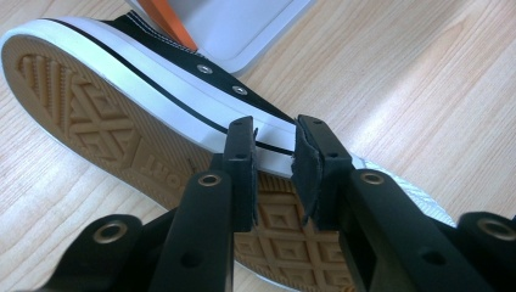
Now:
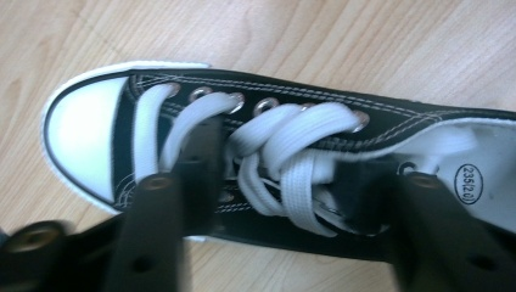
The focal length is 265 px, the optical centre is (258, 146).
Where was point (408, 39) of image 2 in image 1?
hidden
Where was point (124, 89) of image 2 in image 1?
out of view
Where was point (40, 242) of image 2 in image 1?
on the gripper
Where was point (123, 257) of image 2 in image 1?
on the gripper
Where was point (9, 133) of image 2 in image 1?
out of view
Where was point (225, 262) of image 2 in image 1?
out of view
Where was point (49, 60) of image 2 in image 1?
out of view
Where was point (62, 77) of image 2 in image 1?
out of view
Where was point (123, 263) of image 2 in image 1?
on the gripper
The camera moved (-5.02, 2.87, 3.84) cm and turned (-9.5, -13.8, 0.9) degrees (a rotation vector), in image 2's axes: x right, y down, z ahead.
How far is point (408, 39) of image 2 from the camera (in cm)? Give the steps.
In image 1: hidden, so can't triangulate
Depth by eye ≈ 14.0 cm
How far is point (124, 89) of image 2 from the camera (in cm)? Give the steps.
In image 1: out of view, so can't triangulate
Depth by eye ≈ 16.1 cm
